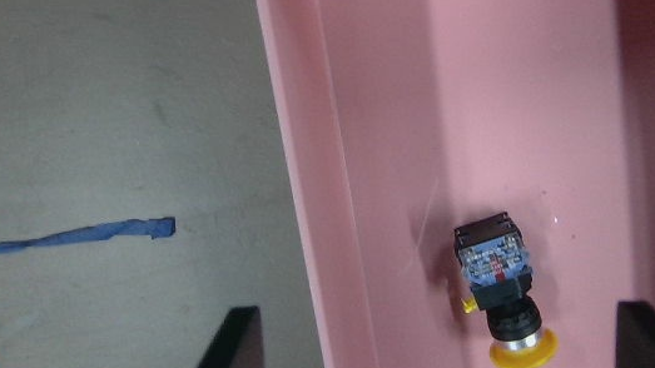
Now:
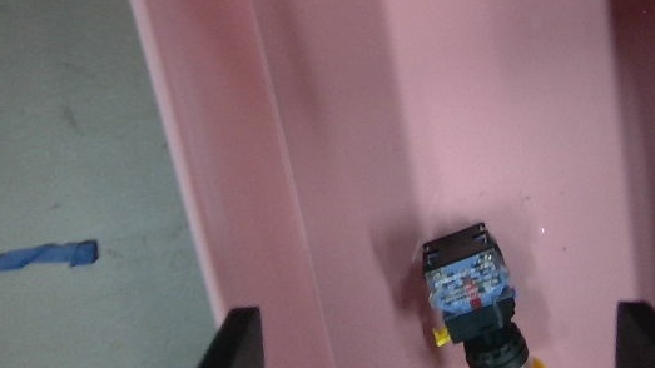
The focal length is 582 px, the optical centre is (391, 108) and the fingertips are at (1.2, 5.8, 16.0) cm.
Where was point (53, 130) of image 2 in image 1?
[143, 123]
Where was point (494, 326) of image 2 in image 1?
[514, 296]
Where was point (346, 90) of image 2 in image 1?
[395, 96]
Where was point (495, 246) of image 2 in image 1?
[517, 230]
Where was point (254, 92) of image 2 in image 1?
[320, 95]
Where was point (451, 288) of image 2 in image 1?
[480, 263]
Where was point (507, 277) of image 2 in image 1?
[527, 256]
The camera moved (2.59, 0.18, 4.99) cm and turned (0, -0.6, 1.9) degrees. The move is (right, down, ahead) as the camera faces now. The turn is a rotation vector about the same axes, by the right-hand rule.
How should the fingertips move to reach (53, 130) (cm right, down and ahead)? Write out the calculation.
Same point in image 1: (143, 123)
Lens distortion: small
With the camera's turn undone = (143, 123) rotated by (0, 0.6, -1.9) degrees = (151, 131)
Shift in x = 151 - 53 = 98 px
Pixels from centre = 151 - 391 = -240 px
Depth = (focal length * move right - pixels from centre * move ahead) / shift = (582 * 2.59 - (-240) * 4.99) / 98 = (1507.38 - (-1197.6)) / 98 = 2704.98 / 98 = 27.6 cm
Right of the camera = (x - centre x) * depth / focal length = (53 - 391) * 27.6 / 582 = -16.0 cm
Down from the camera = (y - centre y) * depth / focal length = (130 - 108) * 27.6 / 582 = 1.0 cm
From the fingertips = (right, down, depth) - fingertips = (-16.0, 1.0, 27.6) - (1.2, 5.8, 16.0) = (-17.2, -4.8, 11.6) cm
Would the fingertips close on that exact spot? no
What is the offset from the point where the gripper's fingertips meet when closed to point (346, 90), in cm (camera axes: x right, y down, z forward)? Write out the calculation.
Same point in image 1: (395, 96)
Lens distortion: small
With the camera's turn undone = (395, 96) rotated by (0, 0.6, -1.9) degrees = (401, 96)
Shift in x = 401 - 346 = 55 px
Pixels from centre = 401 - 391 = 10 px
Depth = (focal length * move right - pixels from centre * move ahead) / shift = (582 * 2.59 - 10 * 4.99) / 55 = (1507.38 - 49.9) / 55 = 1457.48 / 55 = 26.5 cm
Right of the camera = (x - centre x) * depth / focal length = (346 - 391) * 26.5 / 582 = -2.0 cm
Down from the camera = (y - centre y) * depth / focal length = (90 - 108) * 26.5 / 582 = -0.8 cm
From the fingertips = (right, down, depth) - fingertips = (-2.0, -0.8, 26.5) - (1.2, 5.8, 16.0) = (-3.2, -6.6, 10.5) cm
Would the fingertips close on that exact spot? no
